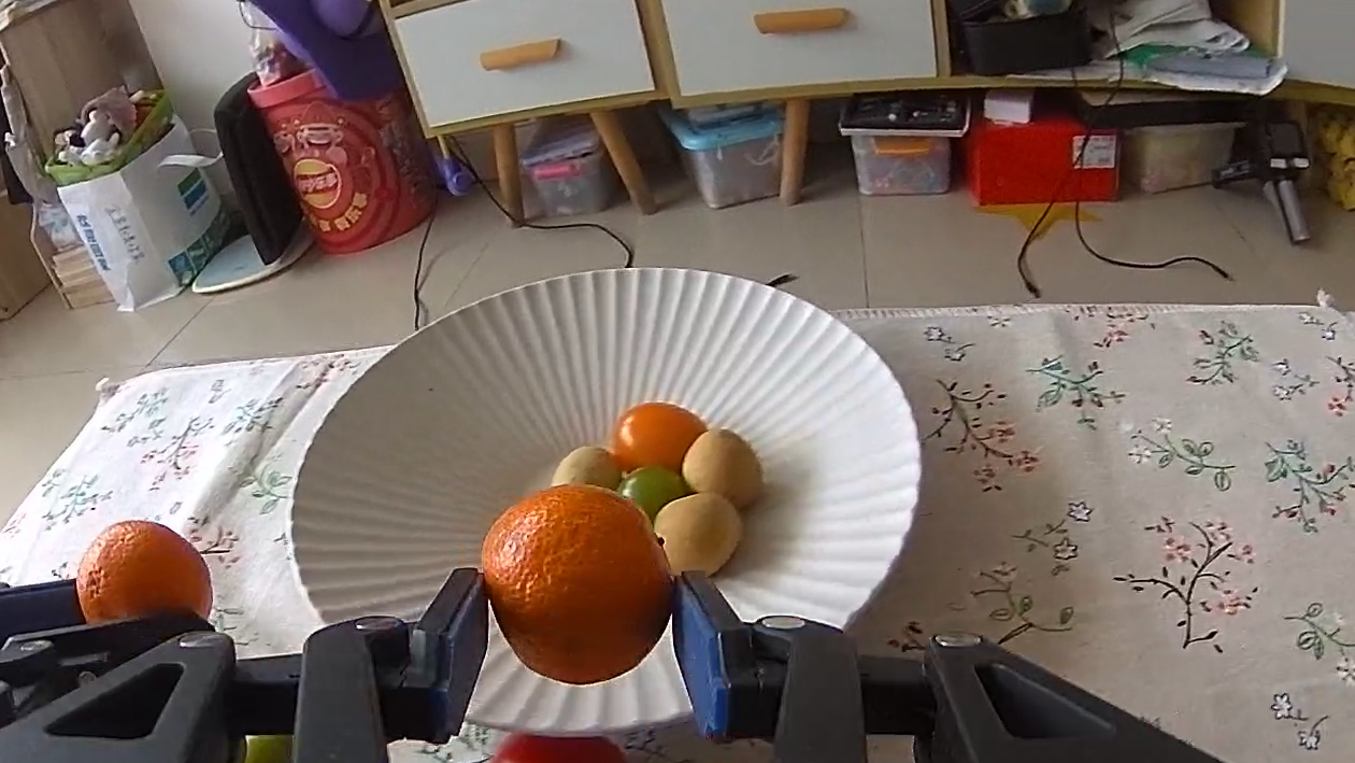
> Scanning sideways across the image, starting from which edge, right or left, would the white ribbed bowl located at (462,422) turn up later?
right
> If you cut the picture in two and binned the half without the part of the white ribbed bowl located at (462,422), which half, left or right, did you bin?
right
